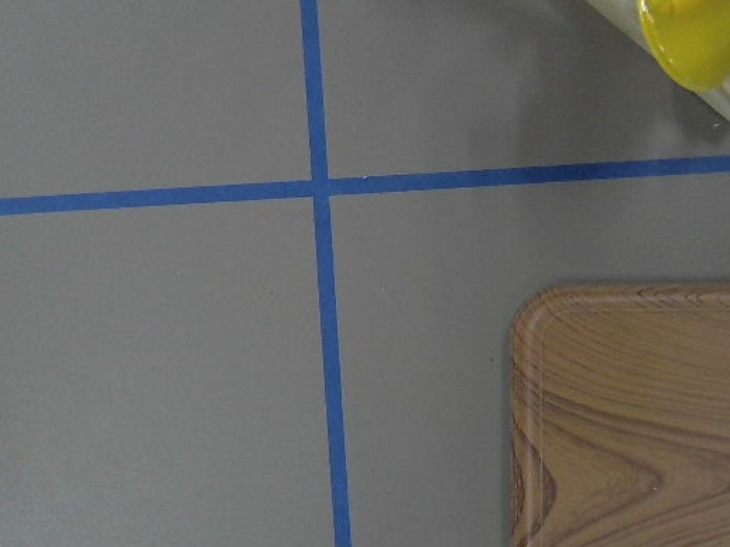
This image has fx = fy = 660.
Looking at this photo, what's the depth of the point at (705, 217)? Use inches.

16 inches.

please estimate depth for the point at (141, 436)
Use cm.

39 centimetres.

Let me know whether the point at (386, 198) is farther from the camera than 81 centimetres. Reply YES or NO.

NO.

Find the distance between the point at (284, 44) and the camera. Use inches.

15 inches.

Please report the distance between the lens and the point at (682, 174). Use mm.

400 millimetres.

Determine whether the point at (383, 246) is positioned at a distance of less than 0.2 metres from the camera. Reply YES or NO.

NO.

